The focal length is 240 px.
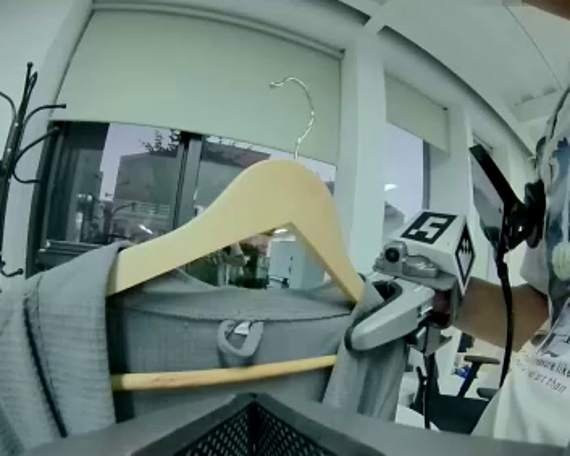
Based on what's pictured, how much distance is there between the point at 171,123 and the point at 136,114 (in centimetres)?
17.9

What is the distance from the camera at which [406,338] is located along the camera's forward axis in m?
0.252

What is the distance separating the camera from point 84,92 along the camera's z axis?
92.7 cm

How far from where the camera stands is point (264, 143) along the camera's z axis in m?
1.216

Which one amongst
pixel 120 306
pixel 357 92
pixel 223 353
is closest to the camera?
pixel 120 306

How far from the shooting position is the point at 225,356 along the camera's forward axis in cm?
14.8

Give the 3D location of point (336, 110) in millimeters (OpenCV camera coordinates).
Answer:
(304, -684, 1403)

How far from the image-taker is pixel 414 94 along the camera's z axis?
1680 millimetres

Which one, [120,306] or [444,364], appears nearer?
[120,306]

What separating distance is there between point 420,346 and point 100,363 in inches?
12.13

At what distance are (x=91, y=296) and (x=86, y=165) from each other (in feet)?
4.422

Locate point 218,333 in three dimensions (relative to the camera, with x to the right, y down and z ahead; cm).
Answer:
(-4.4, 7.1, 14.9)

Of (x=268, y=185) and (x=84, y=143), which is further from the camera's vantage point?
(x=84, y=143)

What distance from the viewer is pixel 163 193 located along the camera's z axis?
44.67 inches

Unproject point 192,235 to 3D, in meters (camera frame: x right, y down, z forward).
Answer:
(-0.053, 0.003, 0.134)

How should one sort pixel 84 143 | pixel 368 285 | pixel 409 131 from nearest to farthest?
1. pixel 368 285
2. pixel 84 143
3. pixel 409 131

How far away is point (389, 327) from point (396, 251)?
100mm

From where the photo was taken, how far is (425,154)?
6.141 feet

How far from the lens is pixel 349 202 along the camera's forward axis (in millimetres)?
1228

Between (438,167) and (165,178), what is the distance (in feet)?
6.394

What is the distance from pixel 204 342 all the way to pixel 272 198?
0.107 metres

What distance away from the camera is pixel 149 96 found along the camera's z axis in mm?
1036
